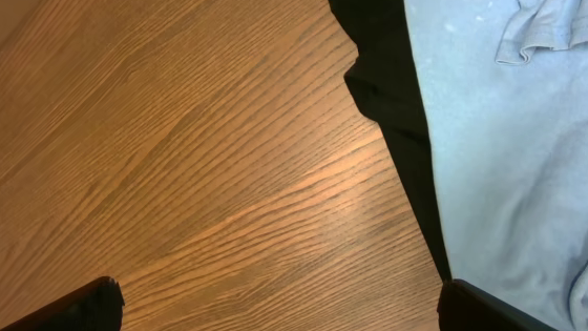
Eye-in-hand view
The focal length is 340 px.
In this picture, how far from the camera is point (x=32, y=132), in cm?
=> 44.1
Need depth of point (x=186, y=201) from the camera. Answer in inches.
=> 14.3
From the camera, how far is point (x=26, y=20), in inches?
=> 17.4
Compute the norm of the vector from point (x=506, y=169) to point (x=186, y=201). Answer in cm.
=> 29.5
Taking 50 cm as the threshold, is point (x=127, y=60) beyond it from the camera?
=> No
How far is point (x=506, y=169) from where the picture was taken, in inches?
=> 10.0
